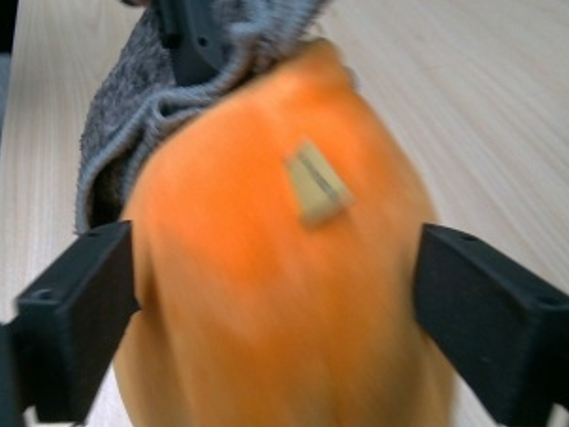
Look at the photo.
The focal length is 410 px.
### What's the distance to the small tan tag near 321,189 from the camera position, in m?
0.105 meters

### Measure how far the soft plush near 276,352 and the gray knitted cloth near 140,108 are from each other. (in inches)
3.5 inches

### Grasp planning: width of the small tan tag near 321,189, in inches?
0.4 inches

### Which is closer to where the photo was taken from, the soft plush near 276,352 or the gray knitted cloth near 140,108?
the soft plush

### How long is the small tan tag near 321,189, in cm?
1.9 centimeters

